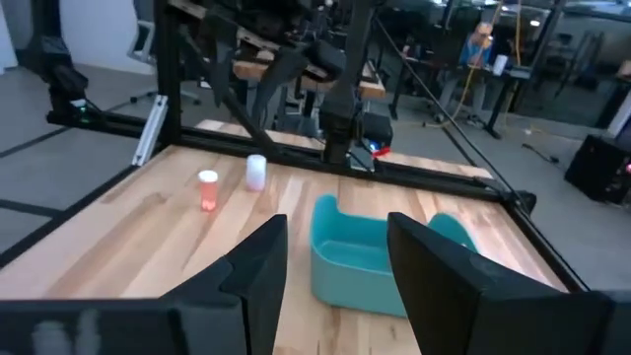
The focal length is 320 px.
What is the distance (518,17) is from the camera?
3555mm

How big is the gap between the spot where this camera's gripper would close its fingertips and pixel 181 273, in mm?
339

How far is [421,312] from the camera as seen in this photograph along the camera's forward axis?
88 mm

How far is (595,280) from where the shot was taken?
5.609 ft

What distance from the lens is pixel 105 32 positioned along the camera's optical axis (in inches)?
139.86

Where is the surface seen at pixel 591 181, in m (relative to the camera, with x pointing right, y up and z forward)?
(2.368, -0.059, 2.703)

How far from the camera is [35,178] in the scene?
1.921 m

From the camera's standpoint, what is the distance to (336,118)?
24.82 inches

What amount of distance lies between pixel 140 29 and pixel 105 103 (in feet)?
2.587

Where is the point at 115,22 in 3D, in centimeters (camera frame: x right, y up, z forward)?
(-217.4, 167.9, 348.5)

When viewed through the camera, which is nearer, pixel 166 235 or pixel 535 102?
pixel 166 235

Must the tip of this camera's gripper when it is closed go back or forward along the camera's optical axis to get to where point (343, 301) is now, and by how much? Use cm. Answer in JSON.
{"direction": "forward", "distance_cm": 25.1}

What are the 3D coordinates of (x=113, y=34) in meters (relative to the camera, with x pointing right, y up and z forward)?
(-2.234, 1.576, 3.547)

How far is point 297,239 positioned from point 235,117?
0.309 meters

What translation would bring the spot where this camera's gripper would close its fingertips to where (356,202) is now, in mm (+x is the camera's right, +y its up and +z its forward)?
(68, -32, 480)

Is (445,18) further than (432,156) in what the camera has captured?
Yes

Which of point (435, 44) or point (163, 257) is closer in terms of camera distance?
point (163, 257)

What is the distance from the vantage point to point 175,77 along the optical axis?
63.1 centimetres

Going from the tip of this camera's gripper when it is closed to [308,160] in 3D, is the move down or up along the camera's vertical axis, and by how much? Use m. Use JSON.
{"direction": "up", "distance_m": 0.050}

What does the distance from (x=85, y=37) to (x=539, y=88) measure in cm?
548.9

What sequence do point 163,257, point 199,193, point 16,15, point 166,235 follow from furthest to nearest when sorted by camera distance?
point 16,15 → point 199,193 → point 166,235 → point 163,257

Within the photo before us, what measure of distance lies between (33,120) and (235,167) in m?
2.994

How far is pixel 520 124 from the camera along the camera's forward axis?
164.75 inches

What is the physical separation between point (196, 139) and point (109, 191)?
229 millimetres

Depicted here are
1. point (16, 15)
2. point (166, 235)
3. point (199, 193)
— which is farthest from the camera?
point (16, 15)

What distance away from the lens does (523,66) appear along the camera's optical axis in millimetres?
3713

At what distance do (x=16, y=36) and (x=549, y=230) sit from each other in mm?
5353
